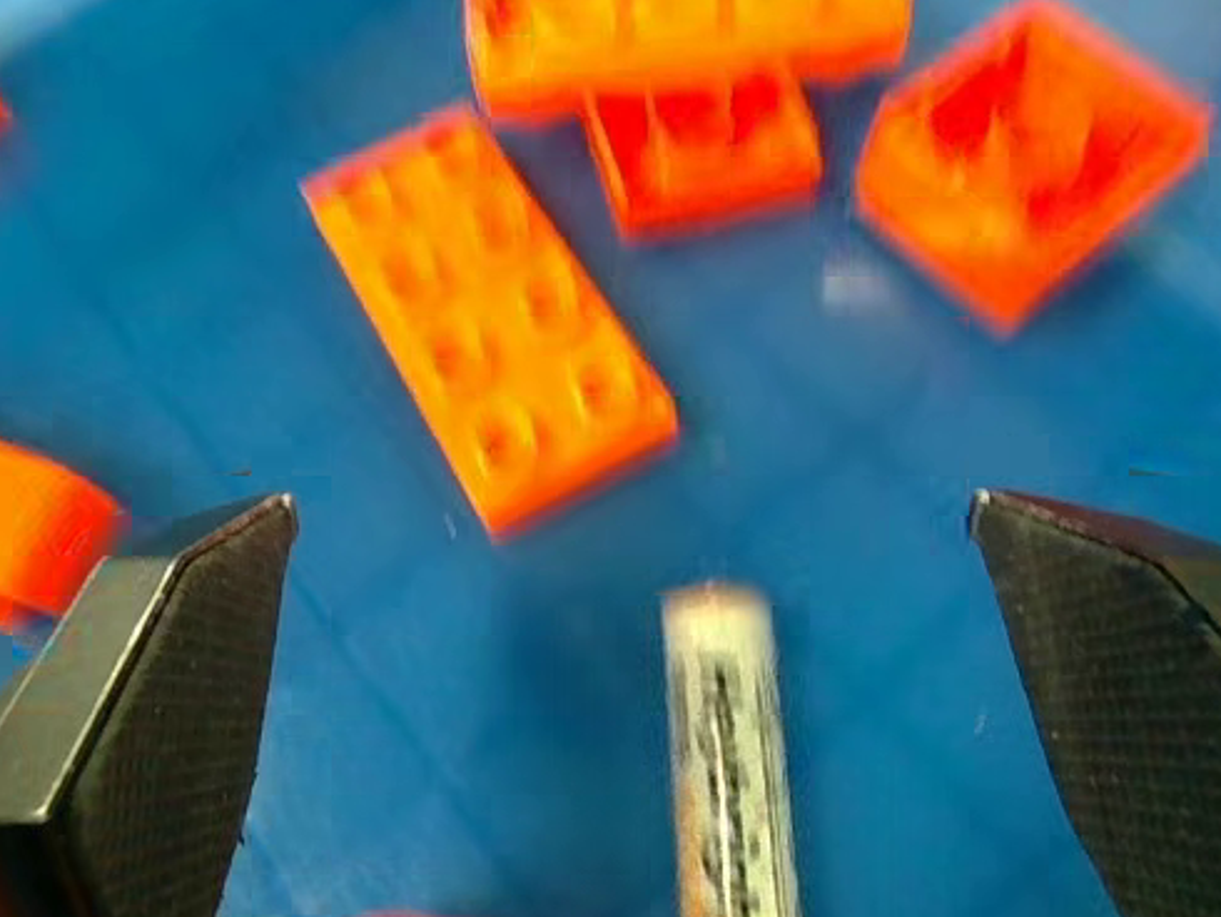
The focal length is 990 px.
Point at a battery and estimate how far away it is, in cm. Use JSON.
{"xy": [733, 833], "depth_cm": 12.1}
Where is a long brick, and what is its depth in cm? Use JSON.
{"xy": [494, 320], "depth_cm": 14.8}
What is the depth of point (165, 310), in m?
0.169
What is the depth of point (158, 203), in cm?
17.7
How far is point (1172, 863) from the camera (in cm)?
7.1
